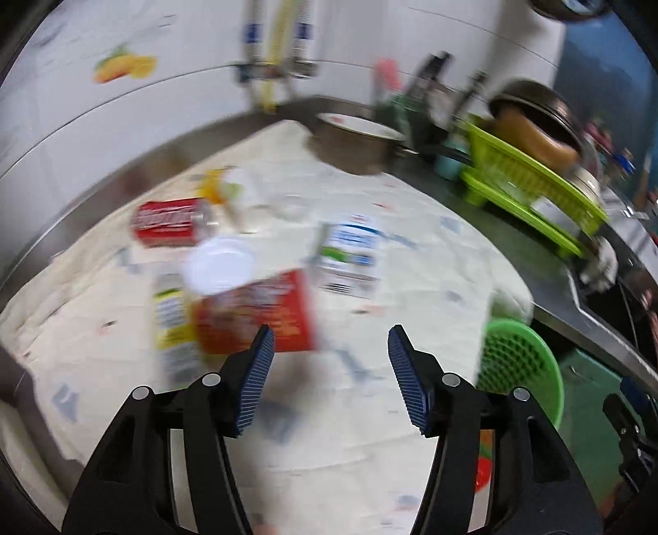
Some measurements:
I need to know which of the point at <344, 322> and the point at <189, 368> is farther from the camera.
The point at <344, 322>
Let me know the depth of the point at <520, 139>. (in cm)
~36.6 centimetres
I'm checking: the point at <133, 378> further than 8.6 centimetres from the camera?
Yes
the depth at the point at <265, 445>? (in cm)
~17.7 centimetres
Looking at this photo, what's the depth of the point at <155, 170>? (in cm)
~29.8 centimetres
Distance between the point at <133, 378> and the point at <344, 322> please
(in cm)
~24.4 centimetres
depth of the point at <330, 100>
(in cm)
~57.2 centimetres
